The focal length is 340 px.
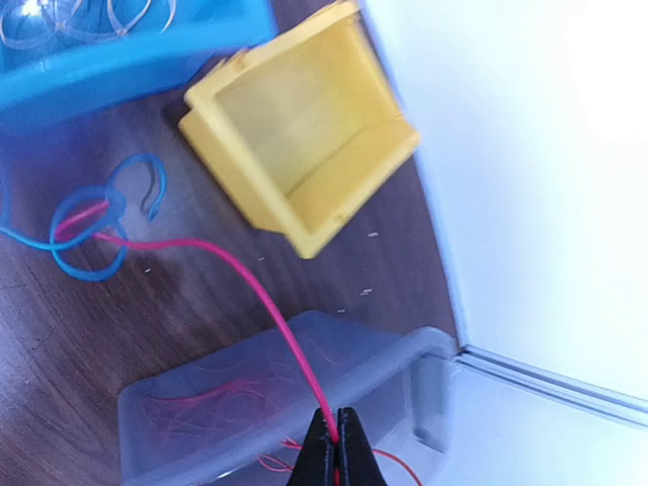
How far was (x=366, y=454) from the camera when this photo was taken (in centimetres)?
6.7

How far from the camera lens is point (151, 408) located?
185 millimetres

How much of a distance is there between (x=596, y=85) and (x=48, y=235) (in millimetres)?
438

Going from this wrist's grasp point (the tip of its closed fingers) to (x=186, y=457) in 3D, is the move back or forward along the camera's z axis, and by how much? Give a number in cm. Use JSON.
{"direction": "forward", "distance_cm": 3.8}

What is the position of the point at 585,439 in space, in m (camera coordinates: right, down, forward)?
(0.347, 0.269, 0.318)

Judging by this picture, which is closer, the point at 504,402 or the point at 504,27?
the point at 504,27

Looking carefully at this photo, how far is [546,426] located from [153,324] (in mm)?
499

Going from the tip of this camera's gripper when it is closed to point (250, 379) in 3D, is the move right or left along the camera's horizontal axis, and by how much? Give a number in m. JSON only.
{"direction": "left", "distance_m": 0.055}

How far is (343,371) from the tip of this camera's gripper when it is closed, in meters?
0.102

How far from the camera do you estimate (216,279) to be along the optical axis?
0.252 metres

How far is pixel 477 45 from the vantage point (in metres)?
0.278

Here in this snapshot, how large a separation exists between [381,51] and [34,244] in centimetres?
36.8

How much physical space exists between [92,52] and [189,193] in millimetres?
143

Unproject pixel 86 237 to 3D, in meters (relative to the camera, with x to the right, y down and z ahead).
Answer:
(-0.162, -0.002, 0.190)

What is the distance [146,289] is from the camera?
0.719ft

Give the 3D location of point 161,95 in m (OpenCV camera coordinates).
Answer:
(-0.118, -0.102, 0.208)

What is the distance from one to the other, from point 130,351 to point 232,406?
3.70 inches

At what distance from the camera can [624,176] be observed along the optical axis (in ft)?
0.762

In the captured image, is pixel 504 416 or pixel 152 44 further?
pixel 504 416

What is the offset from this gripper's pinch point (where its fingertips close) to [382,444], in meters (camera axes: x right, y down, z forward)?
(0.048, 0.135, 0.187)

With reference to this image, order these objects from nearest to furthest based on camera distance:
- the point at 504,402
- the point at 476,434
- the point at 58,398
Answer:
the point at 58,398 → the point at 476,434 → the point at 504,402

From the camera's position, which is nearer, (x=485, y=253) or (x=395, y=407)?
(x=395, y=407)

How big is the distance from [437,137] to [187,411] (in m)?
0.370

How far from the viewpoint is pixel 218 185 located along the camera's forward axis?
244mm

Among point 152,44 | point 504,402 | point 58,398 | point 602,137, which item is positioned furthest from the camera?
point 504,402

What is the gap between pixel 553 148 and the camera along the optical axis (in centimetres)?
27.9

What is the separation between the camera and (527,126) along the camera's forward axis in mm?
289
